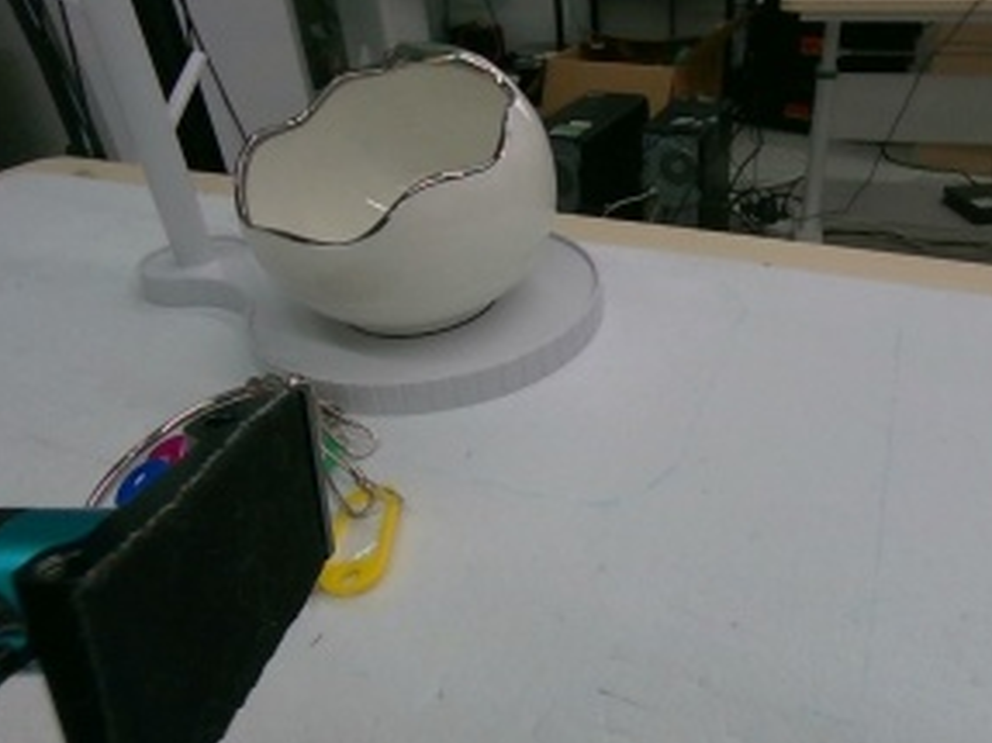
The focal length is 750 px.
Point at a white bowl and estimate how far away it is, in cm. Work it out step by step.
Pixel: (447, 243)
Edges: (278, 285), (531, 109)
Span in the image = sqrt((531 - 278)^2 + (285 - 109)^2) = 308 px
Actual span ≈ 12.3 cm
Depth = focal length * actual span / span in the image = 750 * 12.3 / 308 = 30.0 cm
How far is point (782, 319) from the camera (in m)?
0.356
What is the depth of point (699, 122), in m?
1.765
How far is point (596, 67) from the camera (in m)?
2.379
